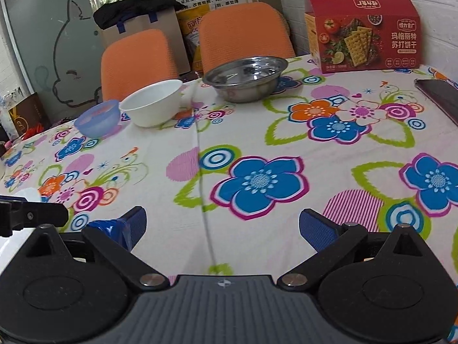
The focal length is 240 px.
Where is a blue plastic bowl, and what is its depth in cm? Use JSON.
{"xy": [98, 121], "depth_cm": 38.4}
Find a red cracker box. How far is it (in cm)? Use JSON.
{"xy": [363, 31], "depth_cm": 35.7}
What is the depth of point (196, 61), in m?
1.254
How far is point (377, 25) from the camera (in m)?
0.343
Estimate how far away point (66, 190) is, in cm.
29.5
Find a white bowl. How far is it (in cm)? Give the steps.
Location: (152, 106)
Opposite edges: (128, 117), (181, 92)
Size in the image = sqrt((181 - 128)^2 + (117 - 92)^2) = 59 px
Real size: about 9.4 cm
Distance = focal length * real size / size in the image = 240 * 9.4 / 59 = 38.2 cm
